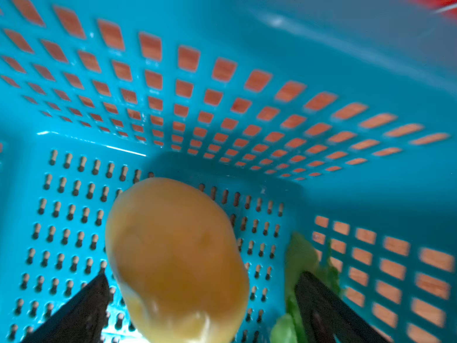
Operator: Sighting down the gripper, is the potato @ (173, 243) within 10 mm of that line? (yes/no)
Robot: No
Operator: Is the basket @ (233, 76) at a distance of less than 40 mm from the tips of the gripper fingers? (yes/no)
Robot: No
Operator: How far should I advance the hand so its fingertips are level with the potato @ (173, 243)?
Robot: 0.7 cm
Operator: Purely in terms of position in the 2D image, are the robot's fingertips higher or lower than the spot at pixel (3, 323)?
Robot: Higher
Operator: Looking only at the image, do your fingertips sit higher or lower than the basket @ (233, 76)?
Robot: Lower
